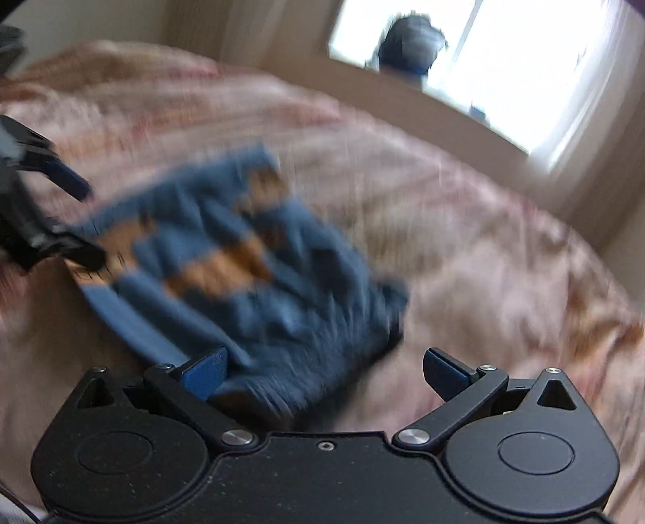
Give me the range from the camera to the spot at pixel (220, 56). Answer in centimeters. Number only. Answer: 146.8
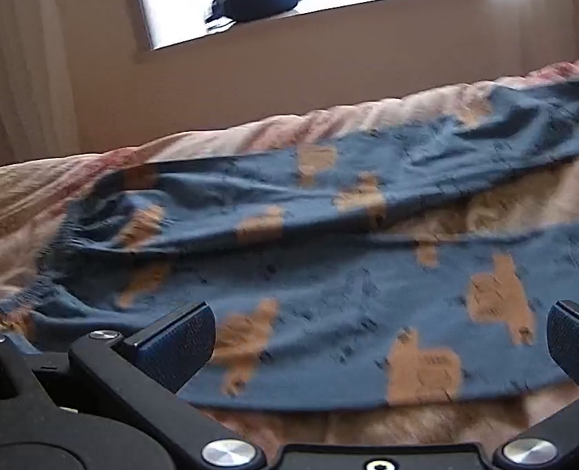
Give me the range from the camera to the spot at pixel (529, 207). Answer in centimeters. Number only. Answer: 40.2
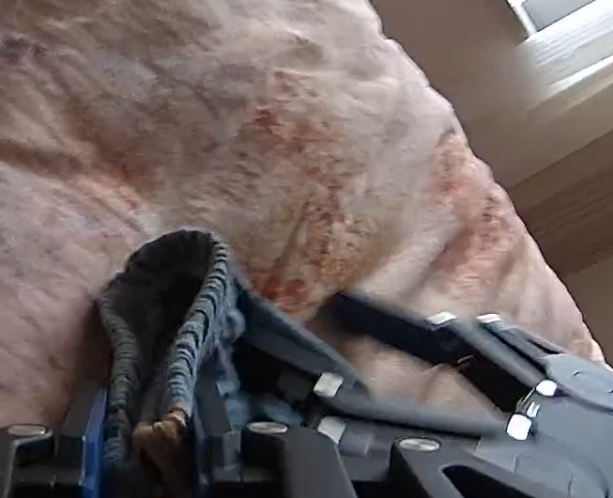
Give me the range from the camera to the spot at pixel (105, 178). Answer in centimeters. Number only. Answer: 20.3
